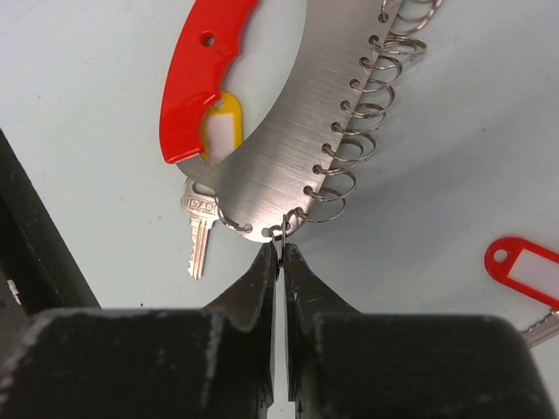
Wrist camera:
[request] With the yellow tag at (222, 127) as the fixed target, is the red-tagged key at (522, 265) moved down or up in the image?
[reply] up
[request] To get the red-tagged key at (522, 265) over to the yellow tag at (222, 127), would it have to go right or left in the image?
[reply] left
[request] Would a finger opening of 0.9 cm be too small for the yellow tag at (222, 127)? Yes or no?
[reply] yes
